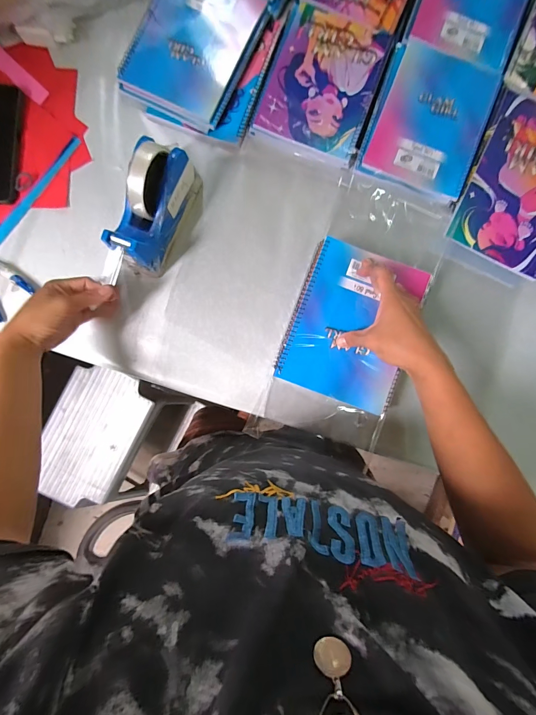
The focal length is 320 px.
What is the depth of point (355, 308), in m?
0.414
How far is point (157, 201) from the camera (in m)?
0.391
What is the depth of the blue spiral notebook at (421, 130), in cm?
46.6
